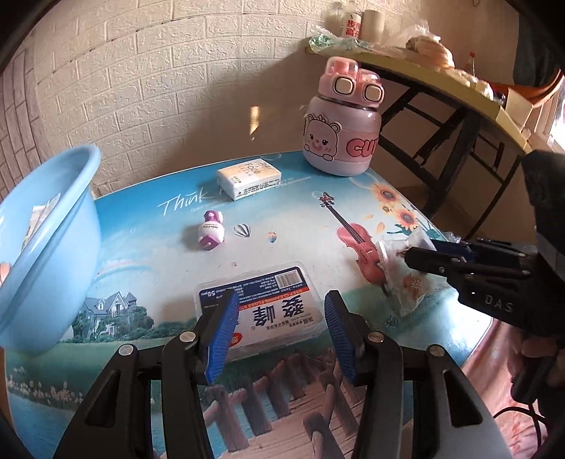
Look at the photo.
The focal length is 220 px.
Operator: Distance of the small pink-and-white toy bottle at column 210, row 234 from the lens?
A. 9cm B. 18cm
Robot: B.
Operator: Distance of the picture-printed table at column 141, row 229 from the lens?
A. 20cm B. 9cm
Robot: A.
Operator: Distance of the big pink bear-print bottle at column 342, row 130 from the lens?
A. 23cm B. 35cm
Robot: A.
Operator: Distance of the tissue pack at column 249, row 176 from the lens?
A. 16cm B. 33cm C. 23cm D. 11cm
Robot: C.
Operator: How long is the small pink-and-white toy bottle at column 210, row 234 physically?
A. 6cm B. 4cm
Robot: B.
